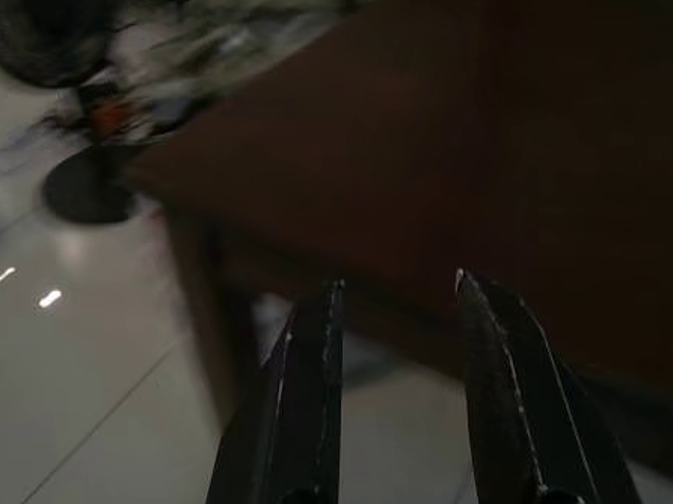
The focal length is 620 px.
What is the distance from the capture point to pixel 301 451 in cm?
6.9

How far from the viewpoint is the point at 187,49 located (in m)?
1.079

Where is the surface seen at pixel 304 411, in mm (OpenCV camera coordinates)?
(-4, 19, 73)

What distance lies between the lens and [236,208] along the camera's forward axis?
0.334 metres

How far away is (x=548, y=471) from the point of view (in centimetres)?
6.7

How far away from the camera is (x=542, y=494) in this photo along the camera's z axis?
6.6cm

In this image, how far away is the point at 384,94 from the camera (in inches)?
16.61

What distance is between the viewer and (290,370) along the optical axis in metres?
0.080

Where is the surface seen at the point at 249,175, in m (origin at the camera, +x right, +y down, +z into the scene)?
(-0.050, -0.045, 0.356)

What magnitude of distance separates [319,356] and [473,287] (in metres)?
0.031

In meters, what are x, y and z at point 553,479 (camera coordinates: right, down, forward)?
(0.023, 0.024, 0.066)

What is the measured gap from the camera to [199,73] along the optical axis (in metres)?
1.098

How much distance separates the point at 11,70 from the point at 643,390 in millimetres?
1312

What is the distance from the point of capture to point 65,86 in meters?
1.252
